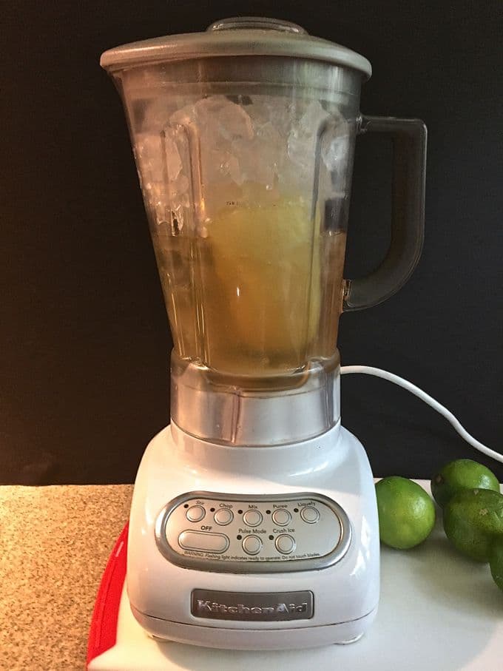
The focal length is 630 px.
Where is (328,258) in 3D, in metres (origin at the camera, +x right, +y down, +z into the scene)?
(0.08, -0.08, 0.65)

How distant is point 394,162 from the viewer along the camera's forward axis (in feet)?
2.04

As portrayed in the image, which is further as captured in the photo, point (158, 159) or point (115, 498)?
point (115, 498)

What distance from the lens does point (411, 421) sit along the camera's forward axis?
3.00 ft

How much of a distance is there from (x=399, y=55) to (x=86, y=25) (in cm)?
37

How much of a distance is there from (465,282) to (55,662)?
67 centimetres

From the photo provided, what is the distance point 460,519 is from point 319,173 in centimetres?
41

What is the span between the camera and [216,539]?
57cm

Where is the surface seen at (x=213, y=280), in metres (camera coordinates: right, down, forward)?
(-0.04, -0.05, 0.61)

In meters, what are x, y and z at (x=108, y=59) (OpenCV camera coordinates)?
(-0.13, -0.24, 0.55)

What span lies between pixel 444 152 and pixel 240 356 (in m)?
0.38

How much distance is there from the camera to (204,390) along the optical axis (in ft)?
2.03

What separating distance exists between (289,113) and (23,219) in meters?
0.42

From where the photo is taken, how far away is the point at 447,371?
88 cm

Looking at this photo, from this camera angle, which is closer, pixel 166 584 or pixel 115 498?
pixel 166 584

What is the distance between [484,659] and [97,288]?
0.62 metres

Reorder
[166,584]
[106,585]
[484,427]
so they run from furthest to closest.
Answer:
[484,427], [106,585], [166,584]

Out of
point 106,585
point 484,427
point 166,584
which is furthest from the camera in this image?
point 484,427

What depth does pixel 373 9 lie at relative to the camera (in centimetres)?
73

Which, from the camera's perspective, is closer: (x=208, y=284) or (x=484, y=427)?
(x=208, y=284)

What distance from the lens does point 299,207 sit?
23.0 inches

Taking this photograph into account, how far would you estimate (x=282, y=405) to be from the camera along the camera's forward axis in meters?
0.60

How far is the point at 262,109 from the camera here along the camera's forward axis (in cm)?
55
